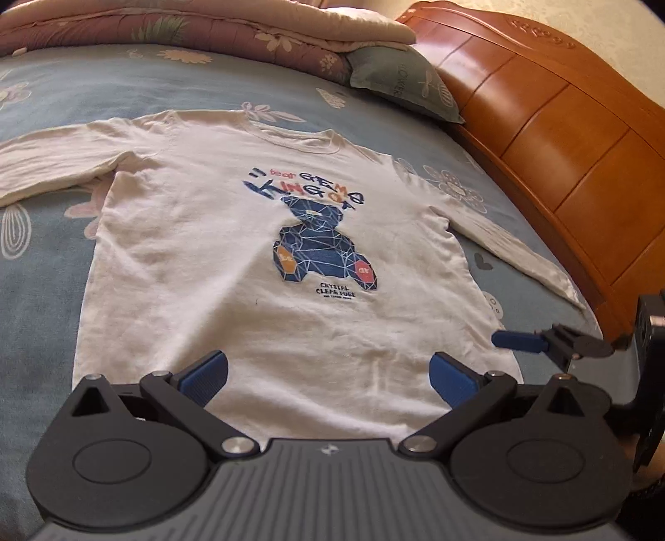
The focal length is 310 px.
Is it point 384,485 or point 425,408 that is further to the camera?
point 425,408

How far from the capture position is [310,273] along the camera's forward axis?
0.258m

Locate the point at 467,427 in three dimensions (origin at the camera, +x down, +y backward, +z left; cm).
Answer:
(3.6, -6.5, -3.4)

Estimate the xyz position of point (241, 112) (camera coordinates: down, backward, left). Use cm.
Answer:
(-24.9, -39.7, 13.0)

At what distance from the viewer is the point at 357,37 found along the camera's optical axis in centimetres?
78.5

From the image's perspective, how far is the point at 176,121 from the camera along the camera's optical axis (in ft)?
1.106

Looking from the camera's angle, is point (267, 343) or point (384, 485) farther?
point (267, 343)

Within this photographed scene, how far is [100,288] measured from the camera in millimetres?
166

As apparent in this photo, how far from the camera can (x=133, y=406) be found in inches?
3.13

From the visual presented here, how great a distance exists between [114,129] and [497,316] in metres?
0.537

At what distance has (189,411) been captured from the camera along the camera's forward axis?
7.2 centimetres

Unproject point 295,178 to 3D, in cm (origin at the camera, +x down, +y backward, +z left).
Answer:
(-12.0, -34.9, 4.0)

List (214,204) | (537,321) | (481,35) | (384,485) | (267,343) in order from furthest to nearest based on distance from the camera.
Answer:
(481,35), (537,321), (214,204), (267,343), (384,485)

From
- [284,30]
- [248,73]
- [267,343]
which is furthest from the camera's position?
[284,30]

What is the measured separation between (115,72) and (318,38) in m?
0.656

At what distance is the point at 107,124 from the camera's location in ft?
0.900

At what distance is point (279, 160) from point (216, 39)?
0.660 m

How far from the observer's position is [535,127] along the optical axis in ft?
2.310

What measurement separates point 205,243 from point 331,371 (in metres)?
0.139

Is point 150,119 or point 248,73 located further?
point 248,73

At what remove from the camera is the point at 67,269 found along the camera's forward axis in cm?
16.5

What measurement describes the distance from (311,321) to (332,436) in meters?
0.086
